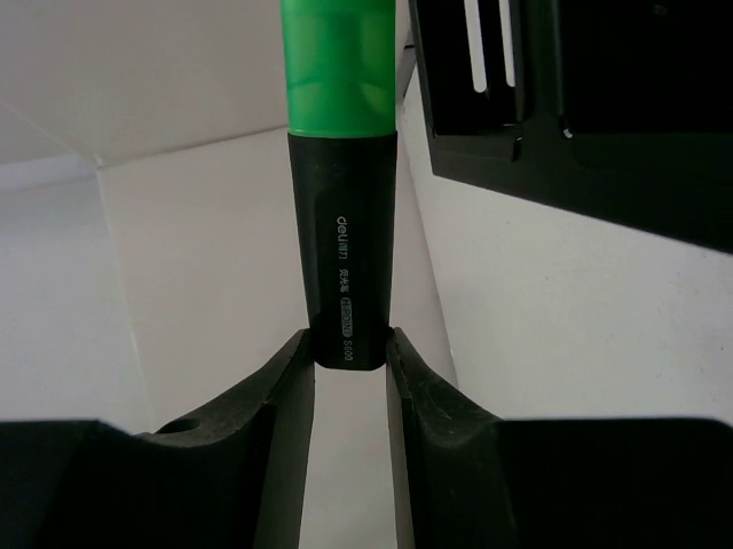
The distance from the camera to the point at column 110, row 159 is 78.2 cm.
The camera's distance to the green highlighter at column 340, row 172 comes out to 11.1 cm.
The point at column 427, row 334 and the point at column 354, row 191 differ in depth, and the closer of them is the point at column 354, row 191.
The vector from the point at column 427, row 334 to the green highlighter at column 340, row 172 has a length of 77.6 cm.
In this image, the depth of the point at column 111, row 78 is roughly 58.6 cm.
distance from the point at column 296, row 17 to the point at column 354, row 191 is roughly 4.0 cm
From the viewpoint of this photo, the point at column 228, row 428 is 7.0 cm away.
